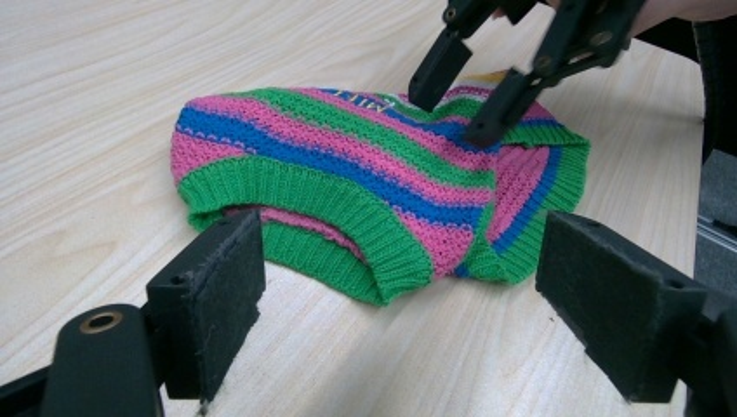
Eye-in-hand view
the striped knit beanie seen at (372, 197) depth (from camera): 0.180 m
